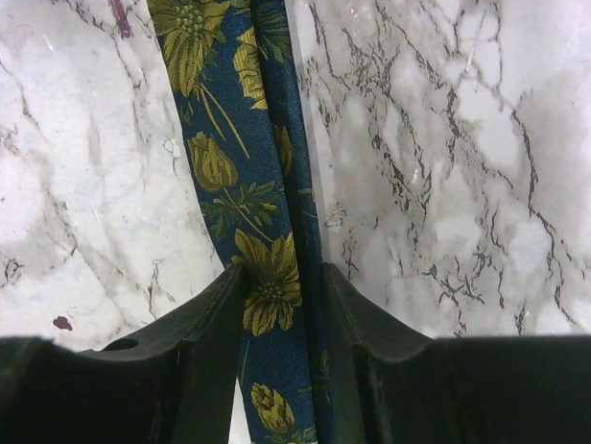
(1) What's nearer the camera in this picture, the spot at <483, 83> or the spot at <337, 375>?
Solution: The spot at <337, 375> is nearer.
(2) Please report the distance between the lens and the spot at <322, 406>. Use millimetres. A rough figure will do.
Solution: Approximately 156 millimeters.
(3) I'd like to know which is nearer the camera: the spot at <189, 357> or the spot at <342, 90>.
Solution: The spot at <189, 357>, by the look of it.
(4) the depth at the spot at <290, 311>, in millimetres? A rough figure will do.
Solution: 141 millimeters from the camera.
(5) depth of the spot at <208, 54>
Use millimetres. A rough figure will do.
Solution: Close to 119 millimeters.
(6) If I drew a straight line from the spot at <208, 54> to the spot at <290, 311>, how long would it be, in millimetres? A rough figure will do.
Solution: I'd say 93 millimeters.
